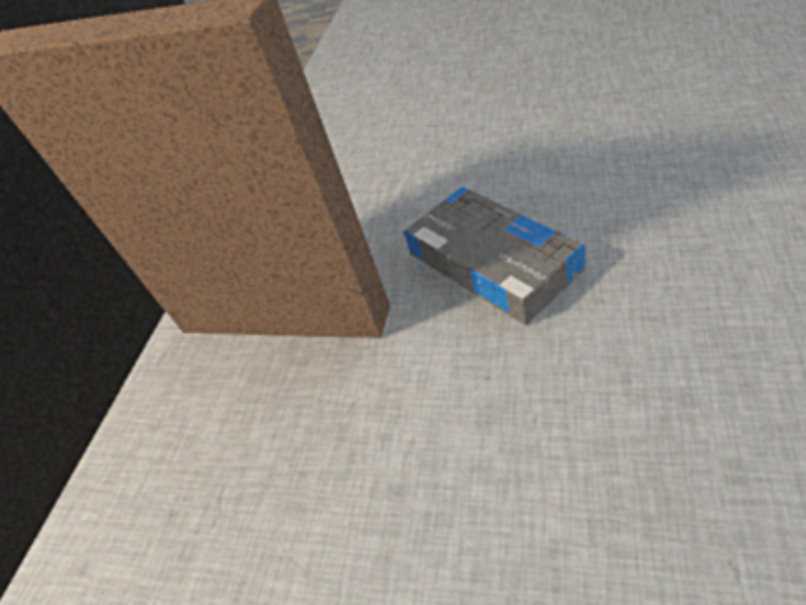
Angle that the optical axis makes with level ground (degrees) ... 46
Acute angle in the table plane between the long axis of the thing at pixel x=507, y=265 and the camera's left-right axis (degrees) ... 48
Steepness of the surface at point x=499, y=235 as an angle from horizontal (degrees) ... 0
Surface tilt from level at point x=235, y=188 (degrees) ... 90
